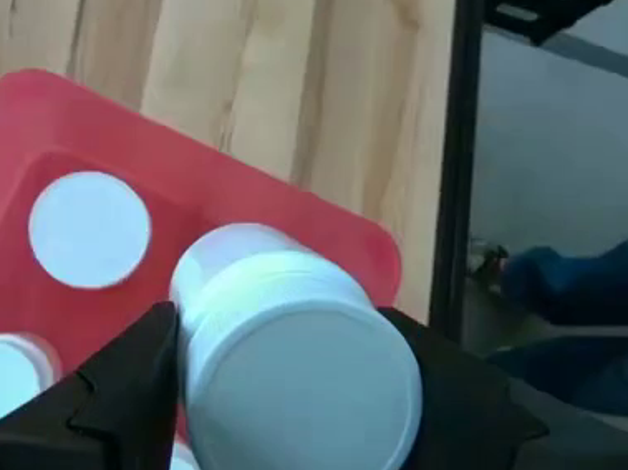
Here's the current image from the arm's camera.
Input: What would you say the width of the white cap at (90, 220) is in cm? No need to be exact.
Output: 5 centimeters.
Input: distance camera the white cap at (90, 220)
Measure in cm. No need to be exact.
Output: 21 centimeters.
